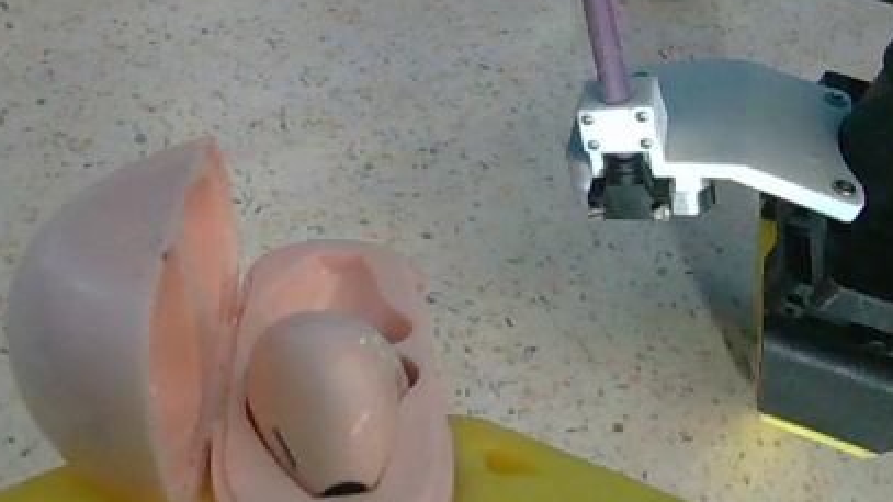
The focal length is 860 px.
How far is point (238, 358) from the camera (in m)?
0.079
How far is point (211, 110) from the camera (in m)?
0.328
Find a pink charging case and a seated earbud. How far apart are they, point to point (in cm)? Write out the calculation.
Pink charging case: at (132, 321), depth ≈ 6.3 cm
Seated earbud: at (328, 380), depth ≈ 6.7 cm
Gap in the image plane ≈ 1.5 cm
Depth gap = 6.7 − 6.3 = 0.4 cm
Distance = √(gap in the image plane² + depth gap²) = √(1.5² + 0.4²) = 1.6 cm
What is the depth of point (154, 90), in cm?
32.8
